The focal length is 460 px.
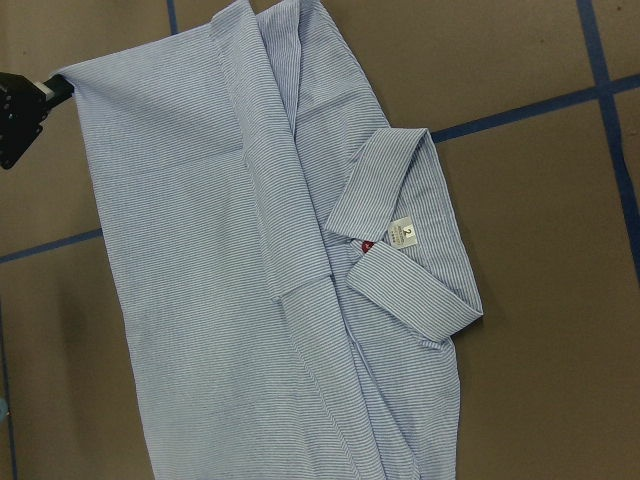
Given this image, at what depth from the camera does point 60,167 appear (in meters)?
0.620

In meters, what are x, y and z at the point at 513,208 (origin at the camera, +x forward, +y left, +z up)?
(0.374, -0.155, 0.024)

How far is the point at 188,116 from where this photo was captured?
1.681ft

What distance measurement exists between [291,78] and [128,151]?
0.738ft

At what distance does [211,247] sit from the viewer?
0.500 meters

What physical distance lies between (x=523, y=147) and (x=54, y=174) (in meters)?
0.582

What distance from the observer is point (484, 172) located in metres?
0.384

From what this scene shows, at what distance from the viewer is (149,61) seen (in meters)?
0.534

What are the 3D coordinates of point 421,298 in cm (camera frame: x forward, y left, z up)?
(40.0, -8.7, -5.2)

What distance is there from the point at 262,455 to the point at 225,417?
54mm

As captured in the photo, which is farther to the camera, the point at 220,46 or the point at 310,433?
the point at 220,46

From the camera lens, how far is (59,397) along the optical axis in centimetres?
60.8

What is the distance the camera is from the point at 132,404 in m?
0.550

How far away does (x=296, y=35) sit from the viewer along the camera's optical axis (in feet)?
1.506

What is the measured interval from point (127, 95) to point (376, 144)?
31.5 centimetres

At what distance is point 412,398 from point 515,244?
6.08 inches

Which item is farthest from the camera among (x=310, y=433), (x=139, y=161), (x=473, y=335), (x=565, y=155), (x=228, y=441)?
(x=139, y=161)

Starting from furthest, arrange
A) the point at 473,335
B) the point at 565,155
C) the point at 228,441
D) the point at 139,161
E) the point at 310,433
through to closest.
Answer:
the point at 139,161, the point at 228,441, the point at 310,433, the point at 473,335, the point at 565,155

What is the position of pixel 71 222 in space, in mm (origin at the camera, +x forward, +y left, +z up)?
(608, 328, 21)

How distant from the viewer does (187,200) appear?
0.517 metres

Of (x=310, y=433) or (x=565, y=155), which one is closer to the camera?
(x=565, y=155)

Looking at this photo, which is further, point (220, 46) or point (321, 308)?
point (220, 46)

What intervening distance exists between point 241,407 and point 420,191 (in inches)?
10.99
